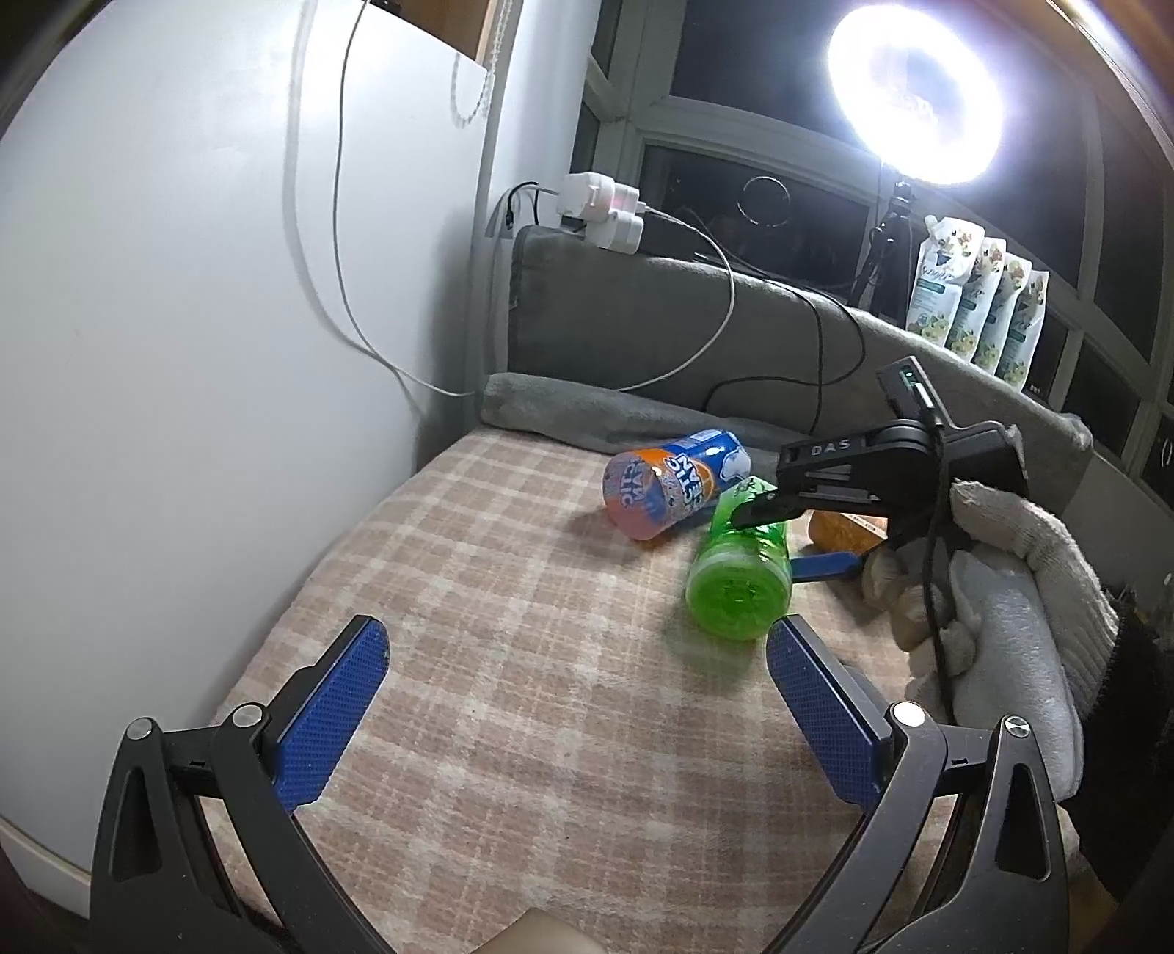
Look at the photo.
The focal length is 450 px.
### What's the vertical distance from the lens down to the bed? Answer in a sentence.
The camera is at 20.5 centimeters.

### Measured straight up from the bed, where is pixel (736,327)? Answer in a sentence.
Its height is 14.7 centimeters.

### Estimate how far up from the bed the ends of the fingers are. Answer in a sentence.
The drop is 10.8 centimeters.

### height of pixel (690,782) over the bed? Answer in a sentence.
Its height is 0.0 centimeters.

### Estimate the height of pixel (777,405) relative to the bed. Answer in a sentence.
It's 7.8 centimeters up.

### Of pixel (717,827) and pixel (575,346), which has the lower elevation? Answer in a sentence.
It's pixel (717,827).

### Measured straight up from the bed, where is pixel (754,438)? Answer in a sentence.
It's 4.5 centimeters up.

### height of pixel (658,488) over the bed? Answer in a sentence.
It's 5.2 centimeters up.

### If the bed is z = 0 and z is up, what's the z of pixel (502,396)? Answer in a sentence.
It's 4.1 centimeters up.

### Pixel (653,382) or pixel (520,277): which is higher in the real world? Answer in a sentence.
It's pixel (520,277).

